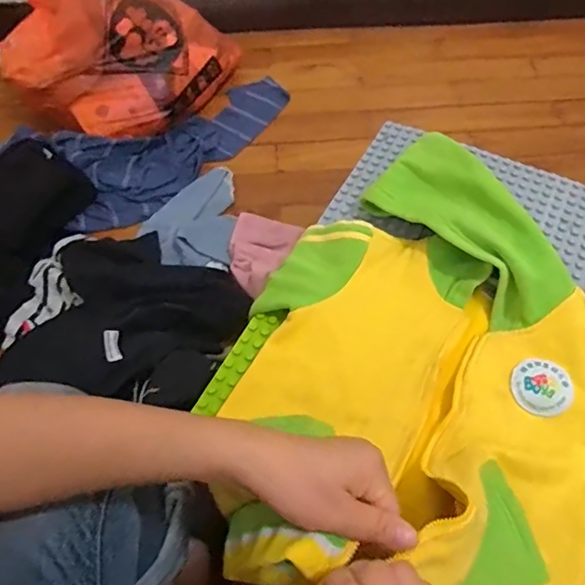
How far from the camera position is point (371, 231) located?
59.5 centimetres

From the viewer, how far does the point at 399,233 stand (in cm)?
61.9

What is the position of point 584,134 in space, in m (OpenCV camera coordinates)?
(0.665, -0.359, 1.094)

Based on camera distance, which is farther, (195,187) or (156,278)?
(195,187)

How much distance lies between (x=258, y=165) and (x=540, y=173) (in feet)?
2.001

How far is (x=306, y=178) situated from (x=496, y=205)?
610mm

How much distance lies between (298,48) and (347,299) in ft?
3.115

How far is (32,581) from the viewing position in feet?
1.199

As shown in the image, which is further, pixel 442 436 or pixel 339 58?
pixel 339 58

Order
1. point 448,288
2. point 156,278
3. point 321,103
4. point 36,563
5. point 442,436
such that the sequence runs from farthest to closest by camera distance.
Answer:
point 321,103 → point 156,278 → point 448,288 → point 442,436 → point 36,563

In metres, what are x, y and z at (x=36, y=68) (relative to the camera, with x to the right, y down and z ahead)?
(-0.474, -0.426, 1.029)

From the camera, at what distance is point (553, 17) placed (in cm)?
129.0

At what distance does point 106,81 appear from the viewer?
1.017 m

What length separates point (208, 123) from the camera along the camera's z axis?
3.670 ft

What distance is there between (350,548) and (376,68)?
114.2 centimetres

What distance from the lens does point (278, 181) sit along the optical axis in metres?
1.096

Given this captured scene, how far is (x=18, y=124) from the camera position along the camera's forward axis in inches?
43.49

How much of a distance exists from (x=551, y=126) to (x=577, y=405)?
85.3cm

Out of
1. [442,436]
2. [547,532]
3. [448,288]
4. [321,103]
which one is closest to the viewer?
[547,532]

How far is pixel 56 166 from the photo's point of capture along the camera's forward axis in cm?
105.9

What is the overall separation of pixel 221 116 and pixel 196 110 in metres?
0.053

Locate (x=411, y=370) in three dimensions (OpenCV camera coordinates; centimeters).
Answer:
(12.4, 7.8, 51.9)

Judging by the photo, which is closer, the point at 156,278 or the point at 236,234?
the point at 156,278
